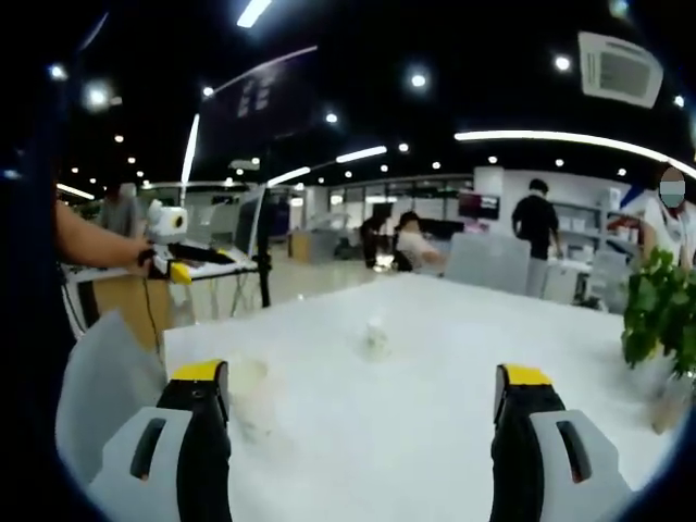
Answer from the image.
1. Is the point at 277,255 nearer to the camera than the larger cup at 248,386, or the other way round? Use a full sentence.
Of the point at 277,255 and the larger cup at 248,386, the one nearer the lens is the larger cup at 248,386.
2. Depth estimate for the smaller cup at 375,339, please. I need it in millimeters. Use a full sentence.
The z-distance from the camera to the smaller cup at 375,339 is 433 millimeters.
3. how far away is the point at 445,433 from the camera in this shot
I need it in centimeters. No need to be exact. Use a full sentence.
The depth of the point at 445,433 is 25 centimeters.
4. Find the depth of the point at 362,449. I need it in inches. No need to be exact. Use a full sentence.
The distance from the camera to the point at 362,449 is 9 inches.
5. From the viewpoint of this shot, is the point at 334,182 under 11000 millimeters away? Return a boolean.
true
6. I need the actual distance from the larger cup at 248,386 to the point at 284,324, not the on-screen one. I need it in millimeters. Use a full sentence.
From the larger cup at 248,386 to the point at 284,324 it is 407 millimeters.
